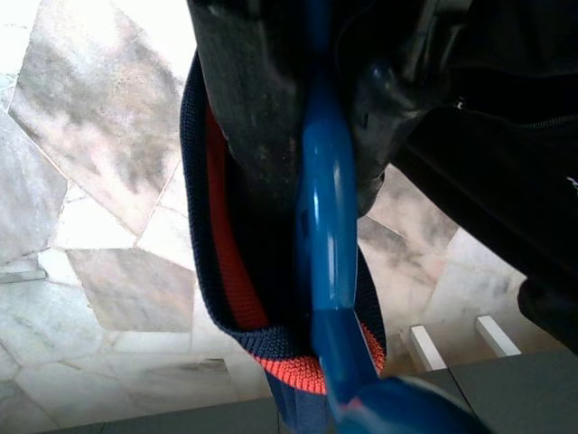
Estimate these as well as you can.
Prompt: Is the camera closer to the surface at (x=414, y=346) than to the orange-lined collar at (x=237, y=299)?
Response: no

